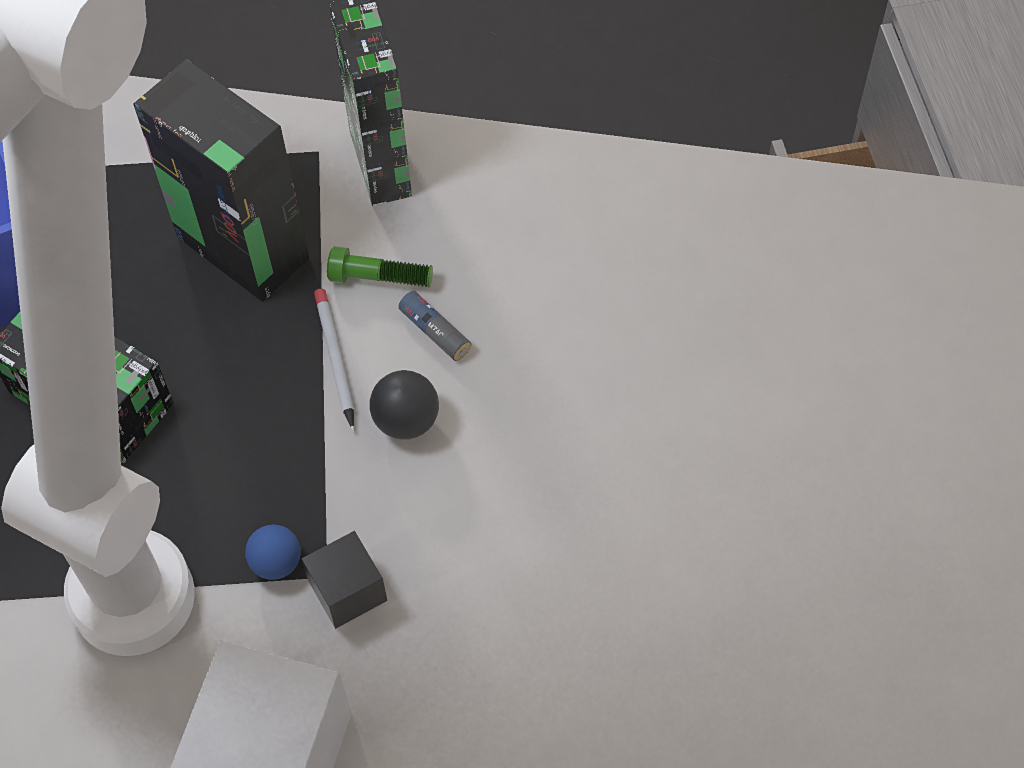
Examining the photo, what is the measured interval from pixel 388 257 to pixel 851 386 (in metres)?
0.413

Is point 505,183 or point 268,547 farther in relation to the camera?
point 505,183

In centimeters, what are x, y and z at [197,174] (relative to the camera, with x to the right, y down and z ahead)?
(-25.0, -16.6, 137.2)

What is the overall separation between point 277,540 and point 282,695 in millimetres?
152

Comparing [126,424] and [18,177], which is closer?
[18,177]

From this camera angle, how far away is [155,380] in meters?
1.392

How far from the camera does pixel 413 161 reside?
1.560 metres

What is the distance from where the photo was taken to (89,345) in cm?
106.1

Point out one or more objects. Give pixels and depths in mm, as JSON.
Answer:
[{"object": "ball", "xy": [272, 552], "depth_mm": 1330}]

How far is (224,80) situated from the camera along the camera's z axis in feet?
9.002

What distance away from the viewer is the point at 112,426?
3.711 feet

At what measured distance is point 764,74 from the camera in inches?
107.55

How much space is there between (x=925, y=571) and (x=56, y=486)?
2.188ft

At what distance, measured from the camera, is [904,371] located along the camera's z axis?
1.446 metres

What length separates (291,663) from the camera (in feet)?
4.043

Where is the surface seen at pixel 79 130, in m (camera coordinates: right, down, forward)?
(-0.237, -0.139, 0.945)

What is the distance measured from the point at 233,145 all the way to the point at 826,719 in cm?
63.0

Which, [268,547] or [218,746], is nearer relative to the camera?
[218,746]
